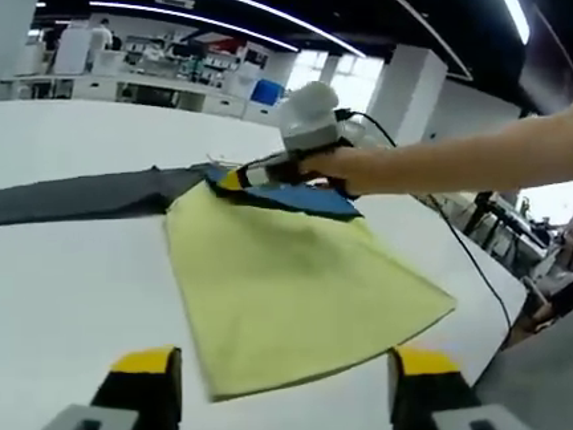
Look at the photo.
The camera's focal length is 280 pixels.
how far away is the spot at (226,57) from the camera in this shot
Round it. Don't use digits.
eighteen feet
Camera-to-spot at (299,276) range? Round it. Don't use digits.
one foot
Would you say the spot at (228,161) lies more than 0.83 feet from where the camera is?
yes
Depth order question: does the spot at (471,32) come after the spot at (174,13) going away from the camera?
no
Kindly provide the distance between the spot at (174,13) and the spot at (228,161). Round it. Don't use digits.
twenty-two feet
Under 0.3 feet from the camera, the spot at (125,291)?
no
